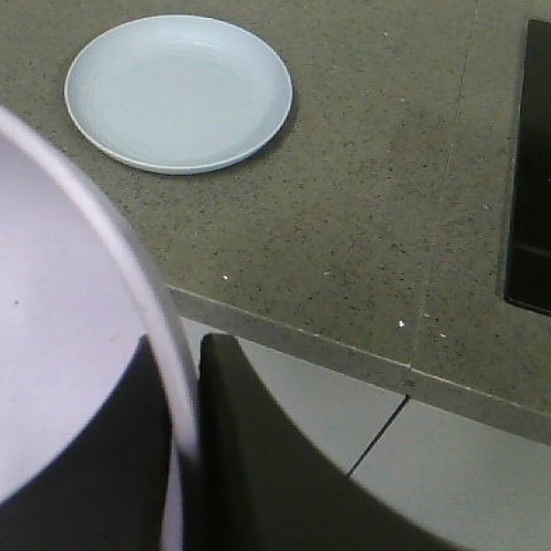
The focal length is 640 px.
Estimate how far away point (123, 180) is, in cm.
59.1
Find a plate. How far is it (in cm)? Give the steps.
Pixel: (171, 94)
Endpoints: (64, 95), (292, 95)
Size in pixels = 292 - 64 = 228 px
Actual size: about 22.0 cm
Depth = focal length * actual size / size in pixels = 640 * 22.0 / 228 = 61.8 cm
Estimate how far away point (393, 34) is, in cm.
72.0
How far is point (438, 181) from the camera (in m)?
0.586
